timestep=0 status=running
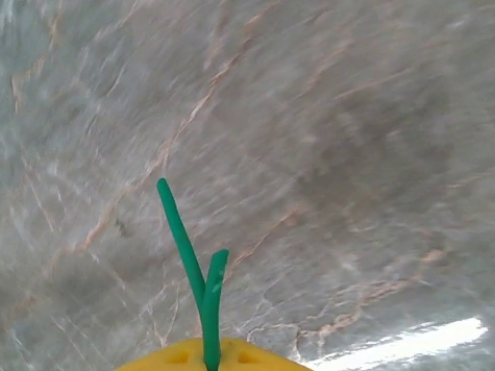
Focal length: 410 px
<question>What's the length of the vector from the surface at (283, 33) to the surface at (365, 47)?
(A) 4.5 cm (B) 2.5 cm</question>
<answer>B</answer>
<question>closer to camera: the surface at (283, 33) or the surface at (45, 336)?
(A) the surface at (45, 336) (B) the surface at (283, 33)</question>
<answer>B</answer>
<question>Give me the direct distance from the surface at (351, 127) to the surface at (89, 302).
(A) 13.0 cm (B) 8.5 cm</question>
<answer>A</answer>
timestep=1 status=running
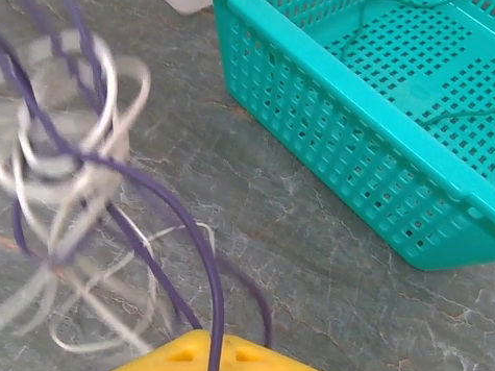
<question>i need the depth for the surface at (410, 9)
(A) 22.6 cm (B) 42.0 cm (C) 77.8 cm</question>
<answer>B</answer>
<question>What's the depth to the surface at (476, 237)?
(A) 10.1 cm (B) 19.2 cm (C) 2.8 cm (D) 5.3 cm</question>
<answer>B</answer>
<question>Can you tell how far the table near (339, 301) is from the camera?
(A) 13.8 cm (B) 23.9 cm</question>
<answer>B</answer>
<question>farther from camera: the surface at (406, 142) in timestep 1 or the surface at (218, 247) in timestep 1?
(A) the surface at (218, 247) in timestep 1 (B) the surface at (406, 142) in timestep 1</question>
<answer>A</answer>
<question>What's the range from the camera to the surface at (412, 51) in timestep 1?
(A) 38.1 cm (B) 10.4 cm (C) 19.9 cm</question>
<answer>A</answer>
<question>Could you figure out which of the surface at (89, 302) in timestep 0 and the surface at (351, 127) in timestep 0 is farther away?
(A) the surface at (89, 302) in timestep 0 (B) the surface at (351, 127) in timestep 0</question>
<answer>A</answer>
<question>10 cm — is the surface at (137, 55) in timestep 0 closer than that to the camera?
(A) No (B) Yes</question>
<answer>A</answer>
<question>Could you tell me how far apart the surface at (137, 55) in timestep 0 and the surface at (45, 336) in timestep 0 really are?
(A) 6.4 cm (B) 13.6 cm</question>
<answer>B</answer>
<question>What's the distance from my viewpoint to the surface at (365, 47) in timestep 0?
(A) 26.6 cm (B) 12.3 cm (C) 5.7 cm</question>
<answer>B</answer>
